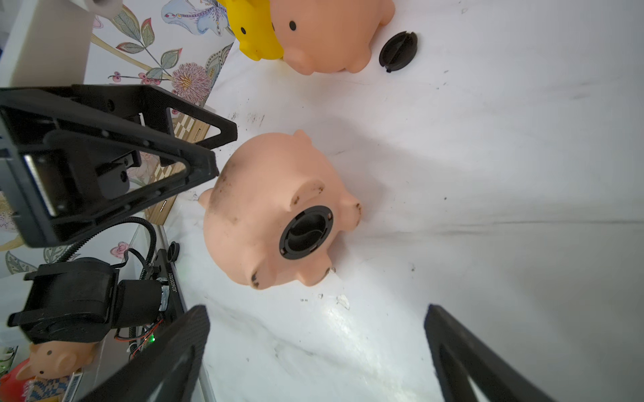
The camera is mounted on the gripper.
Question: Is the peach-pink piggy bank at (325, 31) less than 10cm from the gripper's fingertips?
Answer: no

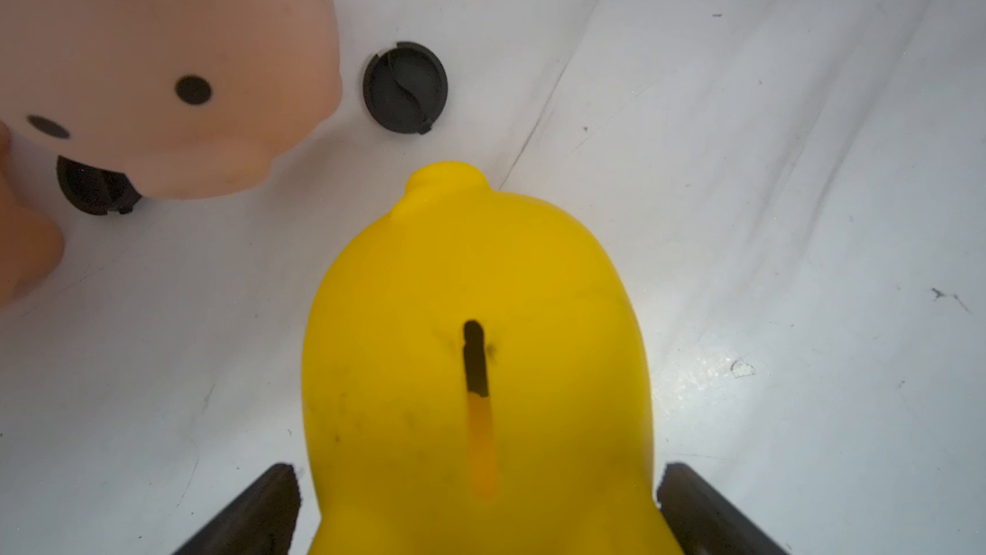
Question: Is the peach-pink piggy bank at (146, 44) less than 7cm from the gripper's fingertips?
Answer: no

